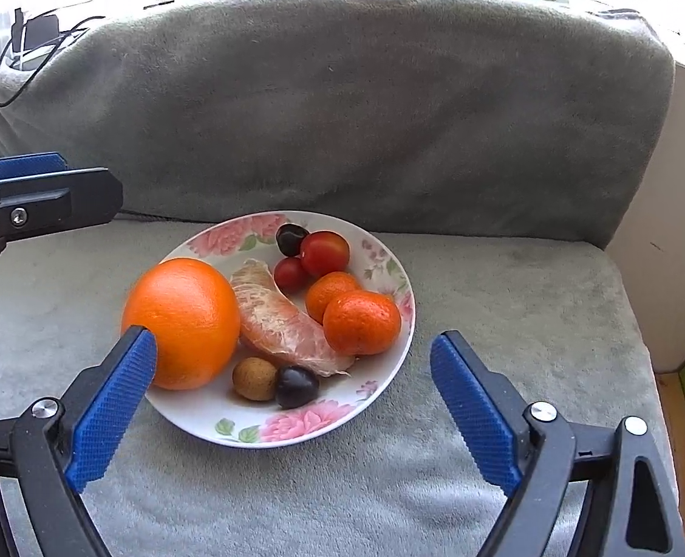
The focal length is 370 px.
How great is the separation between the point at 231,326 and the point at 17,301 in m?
0.25

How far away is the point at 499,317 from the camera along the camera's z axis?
24.6 centimetres

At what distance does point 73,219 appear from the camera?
0.09 metres

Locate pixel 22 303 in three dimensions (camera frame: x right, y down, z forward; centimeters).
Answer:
(-29.0, 3.4, 25.2)

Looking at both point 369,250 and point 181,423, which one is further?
point 369,250

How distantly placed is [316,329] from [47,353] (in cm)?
21.2

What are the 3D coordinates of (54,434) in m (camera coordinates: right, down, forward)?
(-0.061, 0.038, 0.059)

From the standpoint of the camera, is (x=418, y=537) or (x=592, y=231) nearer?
(x=418, y=537)

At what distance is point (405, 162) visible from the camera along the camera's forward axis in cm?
26.4

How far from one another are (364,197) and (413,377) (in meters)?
0.15

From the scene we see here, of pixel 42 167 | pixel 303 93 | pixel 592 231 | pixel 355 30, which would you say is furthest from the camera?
pixel 592 231

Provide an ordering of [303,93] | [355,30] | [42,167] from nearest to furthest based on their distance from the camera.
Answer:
[42,167] < [355,30] < [303,93]

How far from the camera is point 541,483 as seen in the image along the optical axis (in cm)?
5.8

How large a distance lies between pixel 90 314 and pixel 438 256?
0.28m

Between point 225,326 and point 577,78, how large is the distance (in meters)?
0.27

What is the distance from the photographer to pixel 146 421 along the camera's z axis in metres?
0.20

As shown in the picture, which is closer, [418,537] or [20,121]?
[418,537]

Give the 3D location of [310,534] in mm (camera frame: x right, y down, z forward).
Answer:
(-11, 129, 155)

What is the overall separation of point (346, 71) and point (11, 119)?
35.6 centimetres

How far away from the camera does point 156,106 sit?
233 millimetres

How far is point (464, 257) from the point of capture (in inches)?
11.32

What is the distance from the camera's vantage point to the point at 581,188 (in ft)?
0.82

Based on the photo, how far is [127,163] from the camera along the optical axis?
0.909 ft
